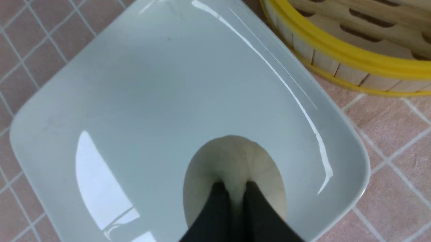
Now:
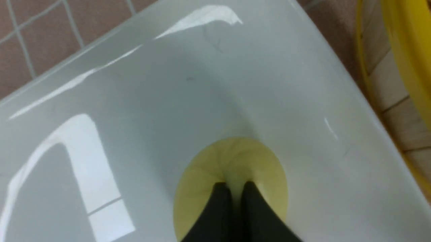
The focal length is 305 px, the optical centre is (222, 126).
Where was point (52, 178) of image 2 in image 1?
[94, 121]
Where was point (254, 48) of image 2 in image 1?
[204, 12]
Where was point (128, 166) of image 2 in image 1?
[142, 102]
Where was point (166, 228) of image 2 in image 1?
[173, 131]
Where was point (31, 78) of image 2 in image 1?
[65, 64]
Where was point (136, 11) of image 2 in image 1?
[125, 5]
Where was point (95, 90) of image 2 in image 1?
[111, 60]
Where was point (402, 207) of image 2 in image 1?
[299, 80]
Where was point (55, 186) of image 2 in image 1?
[97, 126]
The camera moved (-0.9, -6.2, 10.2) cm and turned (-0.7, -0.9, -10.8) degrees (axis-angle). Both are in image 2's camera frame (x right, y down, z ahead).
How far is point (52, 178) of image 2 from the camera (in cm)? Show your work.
Same point in image 1: (94, 121)
Lens distortion: small
Corrected for the turn = (94, 121) rotated by (0.7, 0.9, 10.8) degrees = (103, 94)
Shift in y = 94 - 178 = -84 px
Pixels from centre = 94 - 126 = -32 px
Depth = (focal length × move down - pixels from centre × move ahead) / shift = (305 × (-6.2) - (-32) × 10.2) / (-84) = (-1891 - (-326.4)) / (-84) = -1564.6 / (-84) = 18.6 cm
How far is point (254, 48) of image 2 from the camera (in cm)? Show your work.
Same point in image 1: (204, 12)
Lens distortion: small
Corrected for the turn = (204, 12) rotated by (0.7, 0.9, 10.8) degrees = (231, 7)
Shift in y = 7 - 48 = -41 px
Pixels from centre = 7 - 126 = -119 px
Depth = (focal length × move down - pixels from centre × move ahead) / shift = (305 × (-6.2) - (-119) × 10.2) / (-41) = (-1891 - (-1213.8)) / (-41) = -677.2 / (-41) = 16.5 cm
